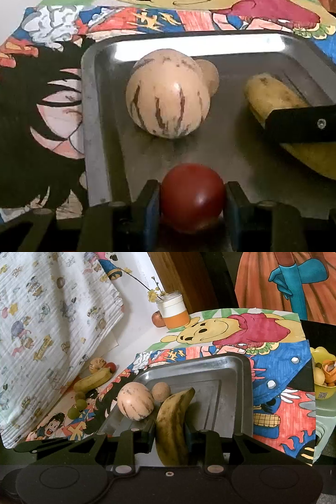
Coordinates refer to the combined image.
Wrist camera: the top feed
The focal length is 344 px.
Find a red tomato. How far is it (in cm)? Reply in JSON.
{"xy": [192, 196], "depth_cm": 13.2}
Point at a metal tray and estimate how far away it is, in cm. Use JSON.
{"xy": [281, 57], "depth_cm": 29.6}
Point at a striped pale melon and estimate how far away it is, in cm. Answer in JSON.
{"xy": [168, 98], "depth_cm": 18.3}
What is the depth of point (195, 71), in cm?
19.3
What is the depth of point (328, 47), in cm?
31.6
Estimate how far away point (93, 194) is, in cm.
15.1
